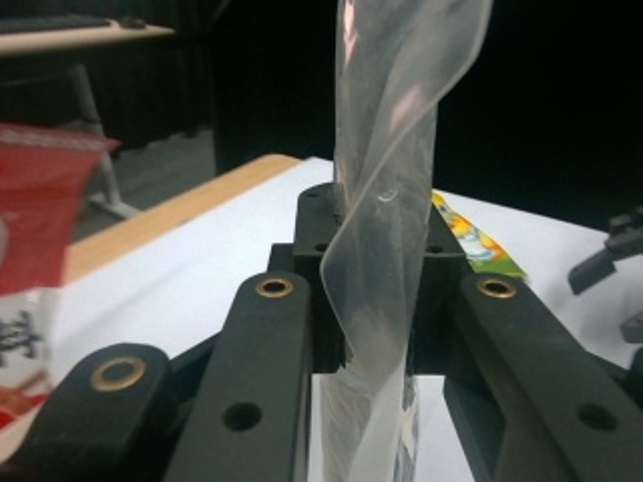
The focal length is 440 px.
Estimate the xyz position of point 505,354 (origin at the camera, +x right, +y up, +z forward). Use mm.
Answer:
(26, -16, 61)

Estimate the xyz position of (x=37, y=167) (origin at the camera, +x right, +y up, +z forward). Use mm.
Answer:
(-142, 37, 220)

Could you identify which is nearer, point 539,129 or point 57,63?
point 539,129

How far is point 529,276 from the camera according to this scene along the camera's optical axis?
0.43 metres

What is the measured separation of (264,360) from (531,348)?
38 mm

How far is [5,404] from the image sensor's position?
0.761 ft

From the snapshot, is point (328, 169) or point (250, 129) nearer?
point (328, 169)

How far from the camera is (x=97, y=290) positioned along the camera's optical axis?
402 mm

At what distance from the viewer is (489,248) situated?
41.7cm

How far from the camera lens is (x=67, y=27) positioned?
4.316 feet

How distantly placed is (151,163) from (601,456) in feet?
8.42

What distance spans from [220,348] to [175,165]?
2447 millimetres

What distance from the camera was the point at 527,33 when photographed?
23.89 inches

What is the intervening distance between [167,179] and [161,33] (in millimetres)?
1002

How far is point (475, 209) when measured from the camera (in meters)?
0.55

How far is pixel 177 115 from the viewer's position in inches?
101.97

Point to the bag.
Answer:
[390, 151]

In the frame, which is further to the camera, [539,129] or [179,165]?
[179,165]
